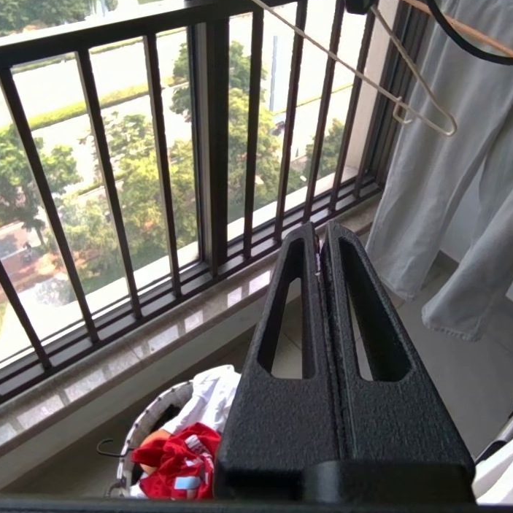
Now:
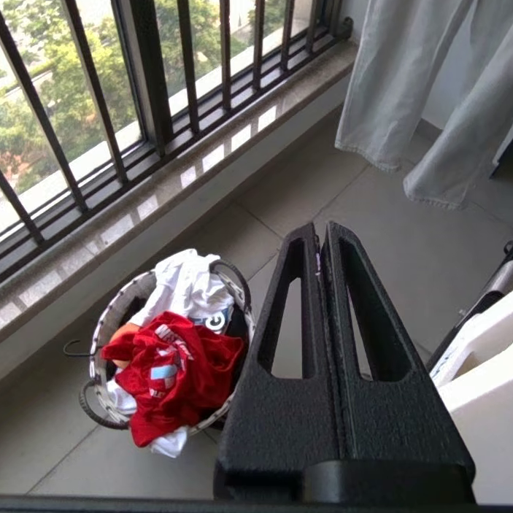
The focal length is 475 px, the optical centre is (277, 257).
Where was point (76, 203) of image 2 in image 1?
[132, 310]
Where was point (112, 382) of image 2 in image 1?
[136, 486]
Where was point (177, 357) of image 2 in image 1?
[202, 470]
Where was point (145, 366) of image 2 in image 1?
[171, 474]
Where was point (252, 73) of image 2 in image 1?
[303, 210]
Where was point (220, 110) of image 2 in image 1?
[271, 240]
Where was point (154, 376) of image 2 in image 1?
[178, 485]
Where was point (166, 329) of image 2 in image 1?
[195, 440]
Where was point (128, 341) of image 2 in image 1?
[158, 447]
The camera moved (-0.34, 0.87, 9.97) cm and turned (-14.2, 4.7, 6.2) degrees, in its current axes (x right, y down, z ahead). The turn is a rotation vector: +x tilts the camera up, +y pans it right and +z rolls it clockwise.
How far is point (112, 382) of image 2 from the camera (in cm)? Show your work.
Same point in image 1: (136, 486)
Lens distortion: small
With the camera's turn undone = (136, 486) rotated by (14.2, -4.7, -6.2) degrees = (125, 372)
Disparity in x = 125 - 112 = 13 px
Pixels from centre = 125 - 277 = -152 px
Depth = (focal length * move right - pixels from centre * move ahead) / disparity = (475 * (-0.34) - (-152) * 9.97) / 13 = (-161.5 - (-1515.44)) / 13 = 1353.94 / 13 = 104.1 cm
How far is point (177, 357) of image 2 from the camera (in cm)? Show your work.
Same point in image 1: (202, 470)
Lens distortion: small
With the camera's turn undone = (202, 470) rotated by (14.2, -4.7, -6.2) degrees = (185, 351)
Disparity in x = 185 - 177 = 8 px, too small to triangulate
Depth ~ 94.1 cm
